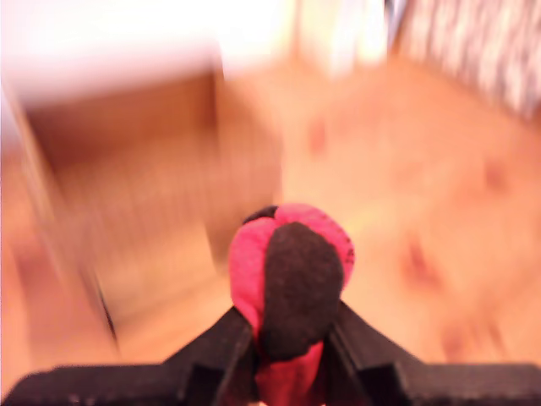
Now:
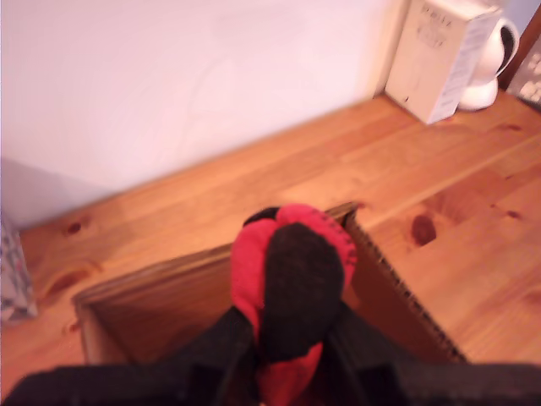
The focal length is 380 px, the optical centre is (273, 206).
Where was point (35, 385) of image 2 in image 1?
on the gripper
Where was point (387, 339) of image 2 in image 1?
on the gripper
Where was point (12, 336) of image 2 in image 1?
out of view
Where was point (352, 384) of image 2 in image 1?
on the gripper
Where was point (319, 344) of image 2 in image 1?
on the gripper
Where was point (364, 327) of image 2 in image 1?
on the gripper
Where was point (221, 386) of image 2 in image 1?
on the gripper
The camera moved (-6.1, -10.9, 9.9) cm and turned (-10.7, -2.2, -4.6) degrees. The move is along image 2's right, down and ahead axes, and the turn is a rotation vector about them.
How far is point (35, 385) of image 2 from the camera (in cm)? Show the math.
In image 1: it moves with the camera, so can't triangulate
Depth ≈ 5.7 cm
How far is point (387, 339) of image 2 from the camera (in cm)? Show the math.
In image 1: it moves with the camera, so can't triangulate
Depth ≈ 8.8 cm
